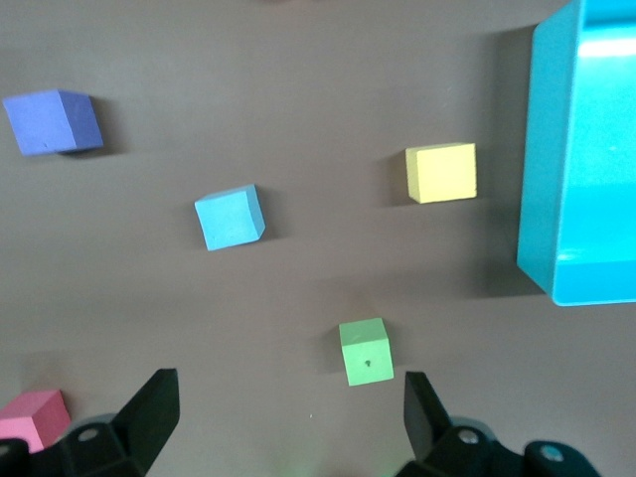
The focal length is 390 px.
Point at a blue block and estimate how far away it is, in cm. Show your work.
Position in the image: (231, 216)
Edges: (200, 225), (260, 210)
Size in pixels = √((260 − 200)² + (225 − 210)²) = 62 px
Physical size ≈ 7.3 cm
Depth = focal length × physical size ÷ size in pixels = 390 × 7.3 ÷ 62 = 45.9 cm
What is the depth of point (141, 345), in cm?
55.4
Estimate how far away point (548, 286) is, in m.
0.443
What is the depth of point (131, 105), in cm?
46.9
